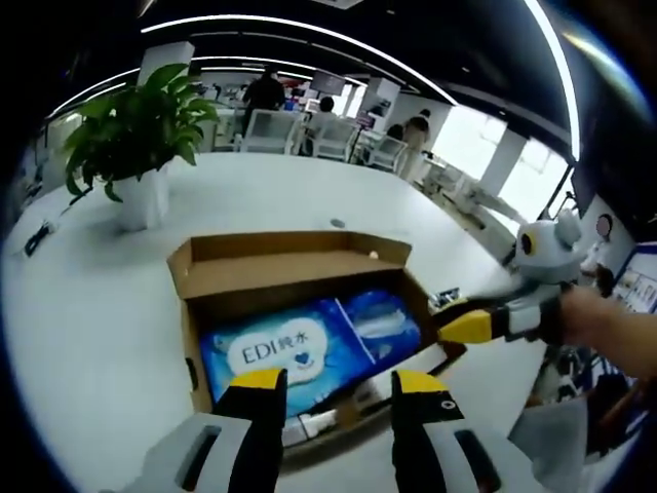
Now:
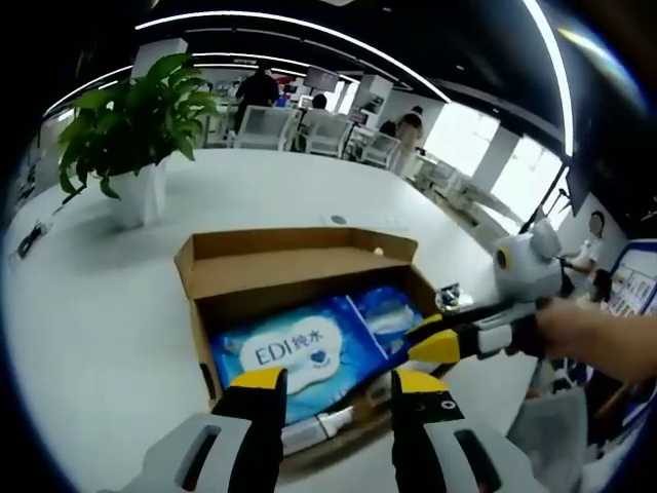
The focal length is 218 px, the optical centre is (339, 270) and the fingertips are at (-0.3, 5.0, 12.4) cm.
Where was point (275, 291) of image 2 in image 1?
[266, 292]
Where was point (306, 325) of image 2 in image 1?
[293, 326]
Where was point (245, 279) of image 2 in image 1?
[238, 281]
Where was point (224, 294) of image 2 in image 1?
[215, 294]
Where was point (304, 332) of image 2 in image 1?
[291, 333]
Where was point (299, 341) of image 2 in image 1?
[284, 342]
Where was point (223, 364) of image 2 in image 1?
[211, 362]
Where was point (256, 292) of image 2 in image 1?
[247, 293]
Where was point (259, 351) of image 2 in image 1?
[245, 351]
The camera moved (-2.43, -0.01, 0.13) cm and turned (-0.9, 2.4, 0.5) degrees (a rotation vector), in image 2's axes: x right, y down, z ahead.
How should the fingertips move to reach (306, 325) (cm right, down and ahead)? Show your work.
Match in image 1: (293, 326)
Lens distortion: small
Without the rotation = (293, 326) rotated by (0.9, -2.4, -0.5) degrees = (284, 323)
Disparity in x = 284 - 306 = -22 px
Pixels from centre = 284 - 339 = -55 px
Depth = (focal length * move right - pixels from centre * move ahead) / disparity = (218 * (-2.43) - (-55) * 0.13) / (-22) = (-529.74 - (-7.15)) / (-22) = -522.59 / (-22) = 23.8 cm
Right of the camera: about -3.7 cm
Down from the camera: about 6.2 cm
From the fingertips = (right, down, depth) - fingertips = (-3.7, 6.2, 23.8) - (-0.3, 5.0, 12.4) = (-3.4, 1.2, 11.4) cm
Is that point where the fingertips would close? no
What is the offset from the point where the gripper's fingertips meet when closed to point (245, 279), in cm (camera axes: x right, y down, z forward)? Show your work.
Match in image 1: (238, 281)
Lens distortion: too large to triangulate
Estimated depth: about 21.3 cm
Right of the camera: about -9.8 cm
Down from the camera: about 1.0 cm
From the fingertips = (right, down, depth) - fingertips = (-9.8, 1.0, 21.3) - (-0.3, 5.0, 12.4) = (-9.5, -4.0, 8.9) cm
Is that point where the fingertips would close? no
